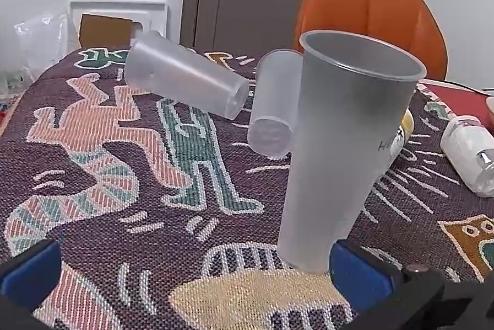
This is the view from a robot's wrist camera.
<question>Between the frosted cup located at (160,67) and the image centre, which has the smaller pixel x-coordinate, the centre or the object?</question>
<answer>the object</answer>
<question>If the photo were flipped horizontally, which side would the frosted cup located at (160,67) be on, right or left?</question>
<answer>right</answer>
